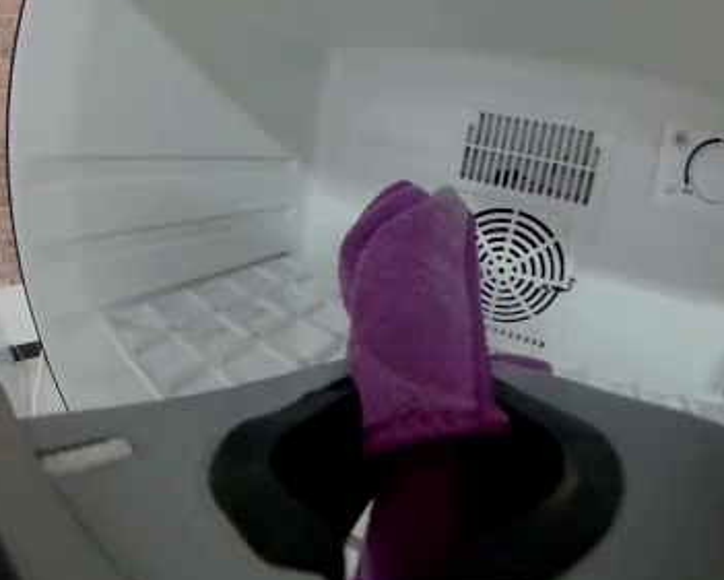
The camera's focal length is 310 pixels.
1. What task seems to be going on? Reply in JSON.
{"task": "wiping the inside of a fridge or freezer with a cloth", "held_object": "purple cloth"}
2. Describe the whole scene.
A purple cloth is held up in front of the camera, inside a white, fridge-like compartment. The back wall has a slotted vent, a round fan grille and part of a dial, and the left wall has molded ridges. A strip of brick wall shows at the far left edge.
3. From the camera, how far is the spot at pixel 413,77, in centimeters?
17.9 centimeters
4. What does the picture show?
A gripper holds a purple cloth inside a white compartment that looks like a fridge or freezer.
